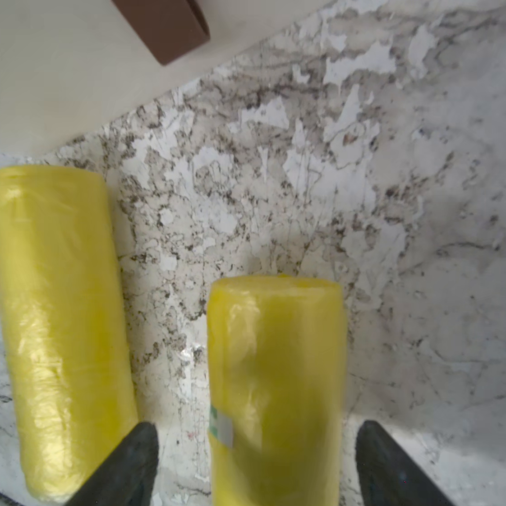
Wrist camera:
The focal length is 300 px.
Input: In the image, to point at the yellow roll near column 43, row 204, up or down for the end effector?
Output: up
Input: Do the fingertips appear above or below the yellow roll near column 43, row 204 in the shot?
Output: below
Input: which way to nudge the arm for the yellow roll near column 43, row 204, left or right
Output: left
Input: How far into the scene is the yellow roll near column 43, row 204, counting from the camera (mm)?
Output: around 125 mm
